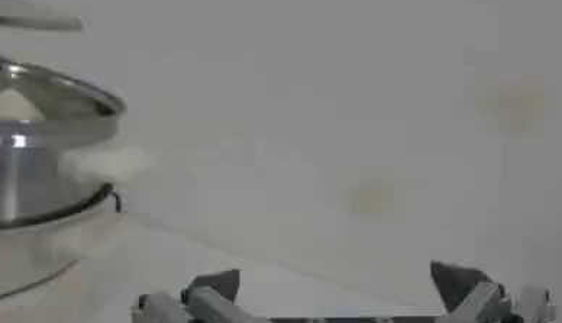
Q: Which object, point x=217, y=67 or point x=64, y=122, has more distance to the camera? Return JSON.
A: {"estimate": "point x=217, y=67"}
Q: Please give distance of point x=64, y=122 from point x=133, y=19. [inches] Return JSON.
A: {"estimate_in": 15.7}
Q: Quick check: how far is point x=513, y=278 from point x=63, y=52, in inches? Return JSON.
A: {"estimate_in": 28.7}
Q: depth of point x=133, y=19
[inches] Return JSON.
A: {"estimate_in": 27.1}
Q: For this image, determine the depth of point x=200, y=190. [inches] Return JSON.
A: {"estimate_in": 28.0}
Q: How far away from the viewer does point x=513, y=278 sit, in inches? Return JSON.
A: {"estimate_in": 25.4}
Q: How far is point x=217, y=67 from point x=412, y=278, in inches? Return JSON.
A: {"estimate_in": 16.2}
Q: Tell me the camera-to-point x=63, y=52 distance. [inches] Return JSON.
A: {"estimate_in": 28.2}
